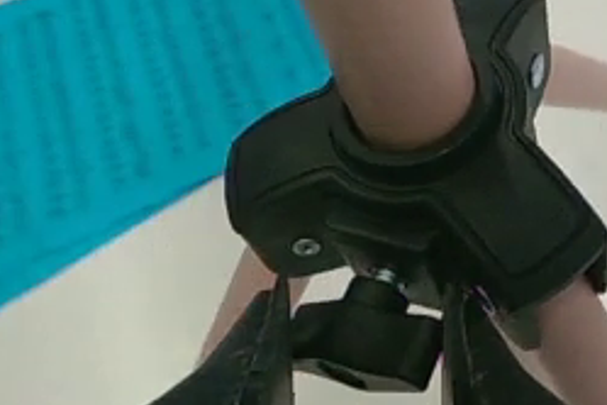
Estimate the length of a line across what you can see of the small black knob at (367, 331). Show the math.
Real size: about 1.7 cm
Edge pixels: (349, 386), (384, 282)
Size in pixels = sqrt((384 - 349)^2 + (386 - 282)^2) = 110 px
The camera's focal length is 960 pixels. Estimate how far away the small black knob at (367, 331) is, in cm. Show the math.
Depth = focal length * real size / size in pixels = 960 * 1.7 / 110 = 14.8 cm
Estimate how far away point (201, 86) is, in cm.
53.9
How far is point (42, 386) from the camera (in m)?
0.462
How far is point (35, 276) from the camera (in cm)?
49.8
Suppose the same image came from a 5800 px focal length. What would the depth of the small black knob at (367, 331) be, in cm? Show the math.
Depth = focal length * real size / size in pixels = 5800 * 1.7 / 110 = 89.6 cm
